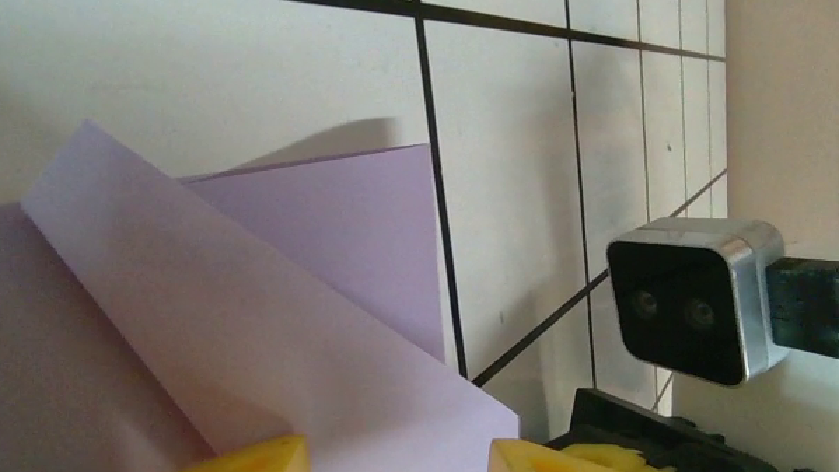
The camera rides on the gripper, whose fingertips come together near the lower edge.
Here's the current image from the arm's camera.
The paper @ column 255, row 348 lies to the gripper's left.
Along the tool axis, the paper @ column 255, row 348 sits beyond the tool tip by 5 mm.
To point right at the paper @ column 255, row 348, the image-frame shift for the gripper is up.
